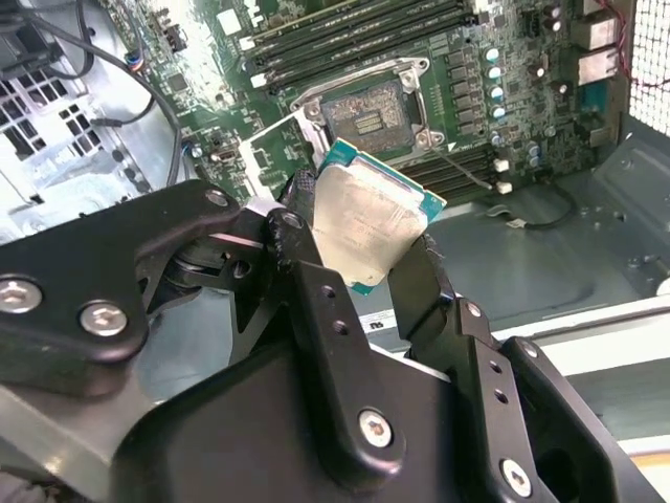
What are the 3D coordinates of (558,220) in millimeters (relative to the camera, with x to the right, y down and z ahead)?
(161, -21, 295)

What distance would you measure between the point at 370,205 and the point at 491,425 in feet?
0.28

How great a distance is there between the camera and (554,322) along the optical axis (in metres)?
0.22

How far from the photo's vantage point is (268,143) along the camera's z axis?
1.053 feet

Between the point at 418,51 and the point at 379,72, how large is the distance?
0.03 m

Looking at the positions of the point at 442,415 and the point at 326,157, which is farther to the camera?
the point at 326,157

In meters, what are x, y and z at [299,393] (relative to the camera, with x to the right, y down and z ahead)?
(-0.006, 0.024, 0.069)

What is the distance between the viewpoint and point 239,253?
107 mm

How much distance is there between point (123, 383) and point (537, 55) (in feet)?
1.04

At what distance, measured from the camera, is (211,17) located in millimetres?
271

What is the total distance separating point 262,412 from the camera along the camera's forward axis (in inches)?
2.48

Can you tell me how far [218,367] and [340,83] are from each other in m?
0.21

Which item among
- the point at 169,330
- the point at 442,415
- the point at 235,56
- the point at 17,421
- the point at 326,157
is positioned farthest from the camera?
the point at 169,330

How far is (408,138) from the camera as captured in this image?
313mm

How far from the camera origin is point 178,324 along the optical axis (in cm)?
34.9

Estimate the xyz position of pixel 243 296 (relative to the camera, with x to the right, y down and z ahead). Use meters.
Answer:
(-0.024, 0.012, 0.109)

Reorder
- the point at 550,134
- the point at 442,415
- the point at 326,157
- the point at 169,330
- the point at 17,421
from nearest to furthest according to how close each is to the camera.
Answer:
the point at 17,421 → the point at 442,415 → the point at 326,157 → the point at 550,134 → the point at 169,330

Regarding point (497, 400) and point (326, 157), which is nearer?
point (497, 400)

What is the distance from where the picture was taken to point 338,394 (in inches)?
2.52

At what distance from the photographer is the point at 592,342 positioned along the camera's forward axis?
226mm

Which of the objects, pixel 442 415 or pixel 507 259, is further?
pixel 507 259

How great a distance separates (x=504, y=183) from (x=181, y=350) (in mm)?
278
